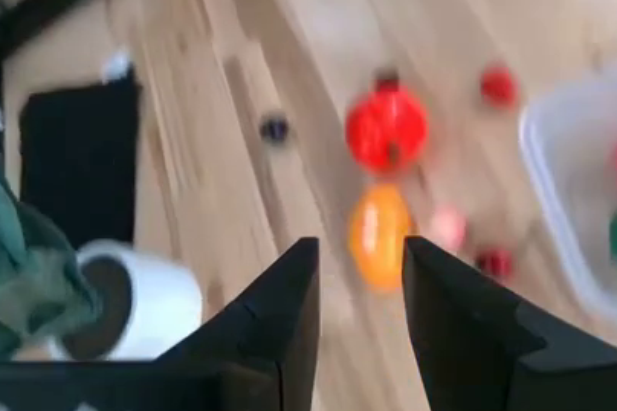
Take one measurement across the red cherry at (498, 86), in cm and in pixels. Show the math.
Physical span ≈ 3.0 cm
Endpoints: (495, 64), (502, 106)
Span in pixels = sqrt((502 - 495)^2 + (106 - 64)^2) = 43 px
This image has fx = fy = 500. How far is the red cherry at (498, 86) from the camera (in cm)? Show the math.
Distance = focal length * physical span / span in pixels = 500 * 3.0 / 43 = 34.9 cm
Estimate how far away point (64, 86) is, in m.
0.554
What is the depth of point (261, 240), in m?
0.407
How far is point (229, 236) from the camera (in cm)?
42.2
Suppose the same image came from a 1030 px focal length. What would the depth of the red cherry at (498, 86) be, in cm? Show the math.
Distance = focal length * physical span / span in pixels = 1030 * 3.0 / 43 = 71.9 cm
